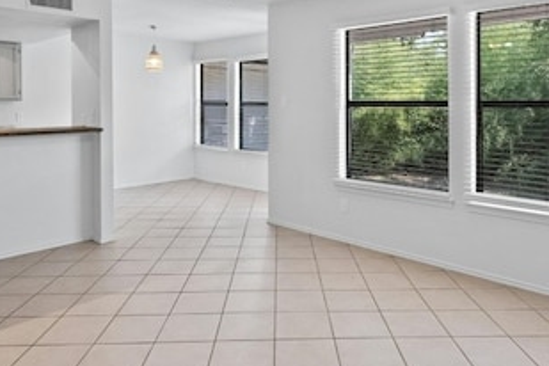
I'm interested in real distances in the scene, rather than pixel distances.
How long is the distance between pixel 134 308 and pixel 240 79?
502 cm

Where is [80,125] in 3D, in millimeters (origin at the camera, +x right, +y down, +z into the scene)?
(-2023, -644, 4881)

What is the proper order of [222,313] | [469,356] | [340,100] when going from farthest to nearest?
1. [340,100]
2. [222,313]
3. [469,356]

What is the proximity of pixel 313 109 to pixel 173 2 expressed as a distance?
200cm

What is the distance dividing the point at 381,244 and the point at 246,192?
10.9 ft

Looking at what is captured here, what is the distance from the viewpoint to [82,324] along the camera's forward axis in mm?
3144

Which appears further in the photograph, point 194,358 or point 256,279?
point 256,279

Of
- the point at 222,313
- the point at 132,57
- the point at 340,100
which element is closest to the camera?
the point at 222,313

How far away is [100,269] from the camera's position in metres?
4.11

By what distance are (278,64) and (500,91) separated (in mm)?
2408

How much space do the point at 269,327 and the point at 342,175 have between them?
2.05 metres

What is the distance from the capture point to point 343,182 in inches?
182

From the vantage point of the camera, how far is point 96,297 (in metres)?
3.53

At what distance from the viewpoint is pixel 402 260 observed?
4.23 meters

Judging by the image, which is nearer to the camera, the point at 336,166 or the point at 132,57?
the point at 336,166

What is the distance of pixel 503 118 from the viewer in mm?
3510

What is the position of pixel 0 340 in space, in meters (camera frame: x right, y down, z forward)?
(-1.59, 0.88, 2.96)

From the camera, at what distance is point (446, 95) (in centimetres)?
383

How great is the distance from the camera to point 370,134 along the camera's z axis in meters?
4.48

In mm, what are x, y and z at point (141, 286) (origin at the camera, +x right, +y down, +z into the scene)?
(-994, 740, 3706)

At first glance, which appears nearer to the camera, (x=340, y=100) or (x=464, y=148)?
(x=464, y=148)

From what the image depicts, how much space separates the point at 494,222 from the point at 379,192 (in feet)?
3.48

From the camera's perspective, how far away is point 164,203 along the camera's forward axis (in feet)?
21.7
